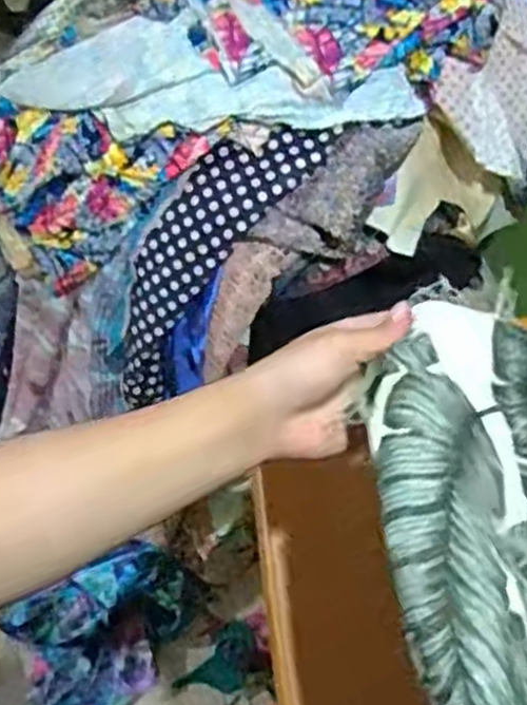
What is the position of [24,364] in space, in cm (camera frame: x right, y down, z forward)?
(-33.8, 1.7, 112.6)

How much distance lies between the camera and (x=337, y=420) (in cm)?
46.5

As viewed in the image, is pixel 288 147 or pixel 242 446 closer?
pixel 242 446

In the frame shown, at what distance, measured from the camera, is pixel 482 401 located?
1.543ft

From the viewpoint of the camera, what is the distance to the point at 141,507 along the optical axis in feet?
1.421

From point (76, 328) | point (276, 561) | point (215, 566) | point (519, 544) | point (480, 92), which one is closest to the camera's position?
point (519, 544)

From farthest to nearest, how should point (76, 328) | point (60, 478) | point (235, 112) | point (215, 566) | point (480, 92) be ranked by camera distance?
point (215, 566)
point (76, 328)
point (480, 92)
point (235, 112)
point (60, 478)

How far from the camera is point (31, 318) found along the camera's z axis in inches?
41.94

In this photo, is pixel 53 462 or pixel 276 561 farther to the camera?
pixel 276 561

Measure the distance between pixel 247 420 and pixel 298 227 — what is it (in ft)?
1.446

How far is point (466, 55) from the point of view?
2.889 feet

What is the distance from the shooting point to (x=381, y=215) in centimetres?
86.5

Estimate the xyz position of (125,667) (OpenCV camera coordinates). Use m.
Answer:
(-0.206, 0.467, 1.231)

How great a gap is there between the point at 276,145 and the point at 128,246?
20.7 centimetres

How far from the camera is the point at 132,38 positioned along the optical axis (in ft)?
2.904

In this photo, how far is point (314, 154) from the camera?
0.844 meters

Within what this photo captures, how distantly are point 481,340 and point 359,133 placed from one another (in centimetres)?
41.7

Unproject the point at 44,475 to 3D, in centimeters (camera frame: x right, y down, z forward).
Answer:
(-11.0, 6.2, 40.5)

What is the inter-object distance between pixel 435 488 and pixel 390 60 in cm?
58.3

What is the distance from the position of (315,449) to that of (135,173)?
511 millimetres

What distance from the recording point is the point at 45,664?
3.986ft

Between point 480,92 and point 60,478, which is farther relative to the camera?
point 480,92

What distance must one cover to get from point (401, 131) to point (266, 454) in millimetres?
520
